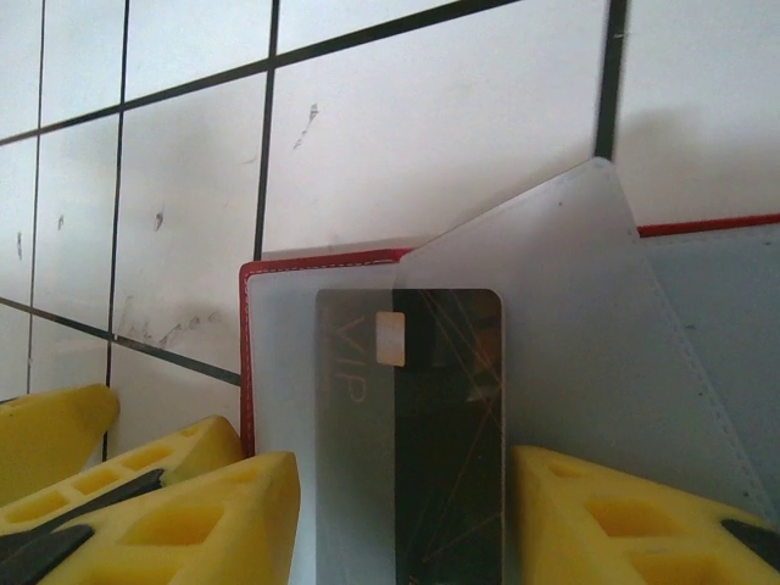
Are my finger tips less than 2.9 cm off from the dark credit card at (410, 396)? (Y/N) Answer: Y.
